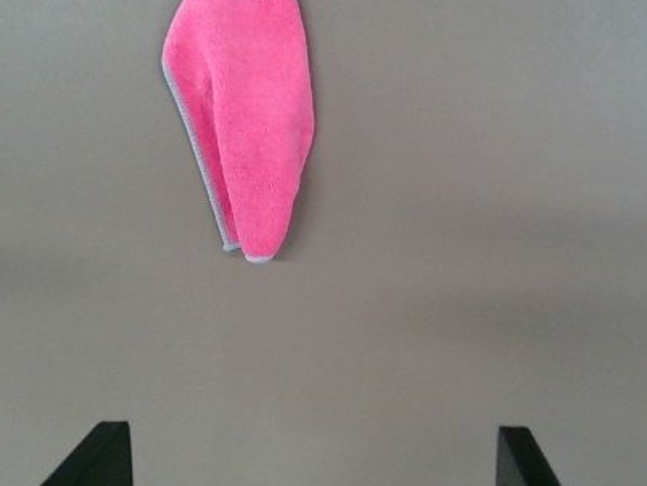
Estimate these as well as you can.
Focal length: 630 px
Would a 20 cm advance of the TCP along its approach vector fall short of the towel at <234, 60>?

yes

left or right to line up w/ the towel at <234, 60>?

Going by the photo, left.

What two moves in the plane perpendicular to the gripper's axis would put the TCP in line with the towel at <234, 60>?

Go 9.2 cm to the left and 14.4 cm up.

